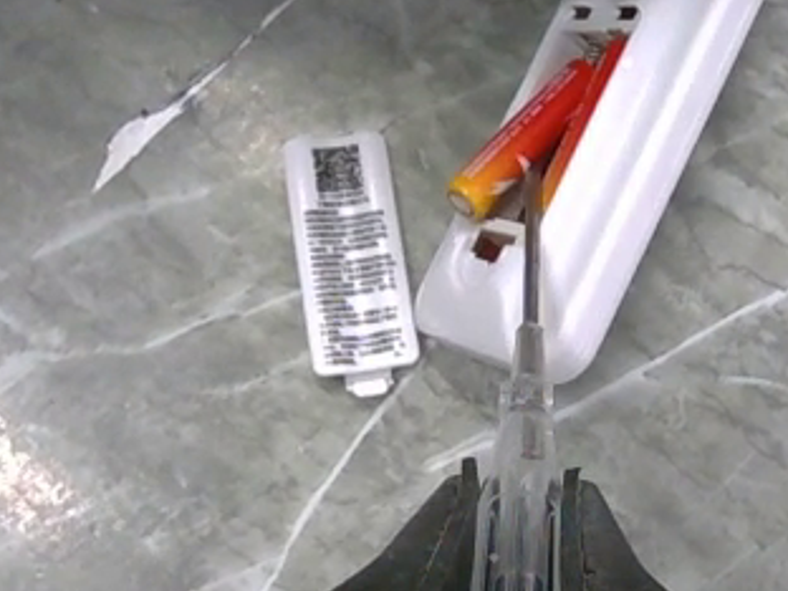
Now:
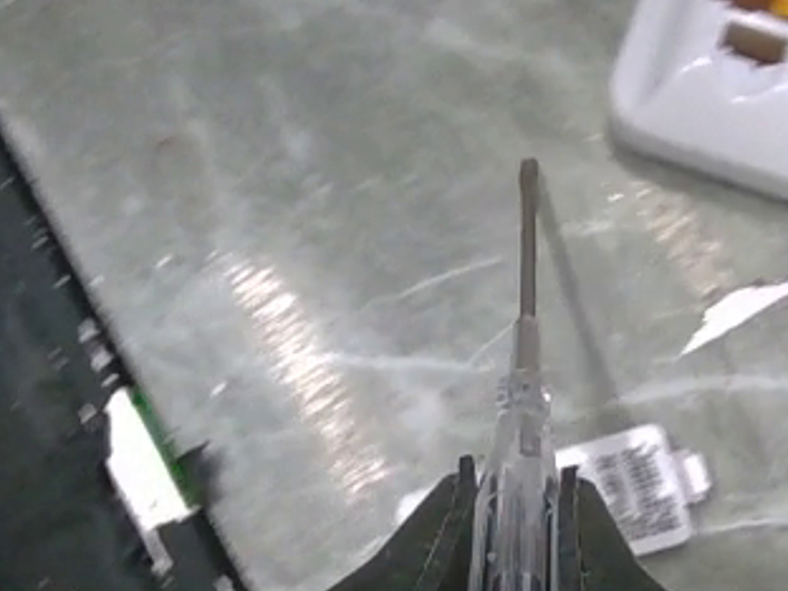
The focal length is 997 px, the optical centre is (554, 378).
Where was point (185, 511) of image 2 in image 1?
out of view
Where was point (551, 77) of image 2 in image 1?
out of view
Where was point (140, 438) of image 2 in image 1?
out of view
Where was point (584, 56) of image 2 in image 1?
out of view
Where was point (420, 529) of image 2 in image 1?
on the gripper
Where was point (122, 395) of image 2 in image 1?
out of view
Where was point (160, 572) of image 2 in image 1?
out of view
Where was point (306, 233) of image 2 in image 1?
out of view
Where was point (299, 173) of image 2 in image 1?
out of view
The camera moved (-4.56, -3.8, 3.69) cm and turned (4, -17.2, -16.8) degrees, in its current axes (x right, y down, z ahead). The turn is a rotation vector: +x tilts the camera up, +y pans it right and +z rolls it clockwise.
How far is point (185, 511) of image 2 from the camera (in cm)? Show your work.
Match in image 1: out of view, so can't triangulate
Estimated depth: about 20.4 cm
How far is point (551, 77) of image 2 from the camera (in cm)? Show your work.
Match in image 1: out of view, so can't triangulate
Estimated depth: about 20.9 cm
